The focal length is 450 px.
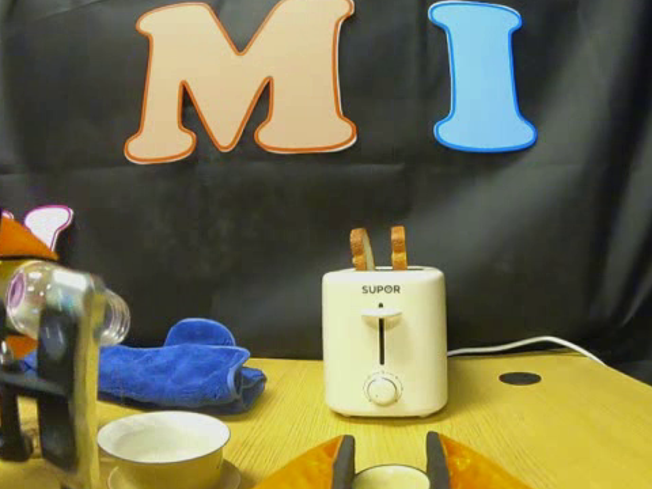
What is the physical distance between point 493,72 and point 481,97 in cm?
5.8

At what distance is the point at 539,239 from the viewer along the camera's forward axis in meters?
0.602

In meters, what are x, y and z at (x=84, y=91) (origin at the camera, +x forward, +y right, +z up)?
(0.694, -0.466, 0.320)

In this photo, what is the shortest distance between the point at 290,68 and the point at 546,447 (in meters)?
0.680

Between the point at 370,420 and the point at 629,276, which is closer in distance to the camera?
the point at 370,420

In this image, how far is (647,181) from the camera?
0.538 metres

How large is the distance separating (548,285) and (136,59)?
2.717 ft

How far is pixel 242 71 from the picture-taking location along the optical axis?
665 millimetres

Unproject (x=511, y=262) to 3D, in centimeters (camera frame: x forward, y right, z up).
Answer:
(61.6, 27.7, -3.1)

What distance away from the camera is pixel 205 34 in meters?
0.664

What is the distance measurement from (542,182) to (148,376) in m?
0.619

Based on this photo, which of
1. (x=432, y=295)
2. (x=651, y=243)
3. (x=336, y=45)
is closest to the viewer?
(x=432, y=295)

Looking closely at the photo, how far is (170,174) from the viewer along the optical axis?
0.687 m

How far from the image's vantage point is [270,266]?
709 mm

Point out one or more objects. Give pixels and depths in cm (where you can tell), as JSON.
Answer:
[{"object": "toaster", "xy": [385, 338], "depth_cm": 40.7}, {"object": "worktop", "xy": [639, 472], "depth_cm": 21.4}, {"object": "teacup lid", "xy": [390, 488], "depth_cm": 11.5}, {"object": "water bottle", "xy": [61, 298]}, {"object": "cloth", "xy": [177, 370], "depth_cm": 47.2}]

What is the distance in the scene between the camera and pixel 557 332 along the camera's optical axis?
60.6 centimetres

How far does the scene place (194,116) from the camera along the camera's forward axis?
67.5 centimetres

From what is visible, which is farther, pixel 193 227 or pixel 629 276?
pixel 193 227
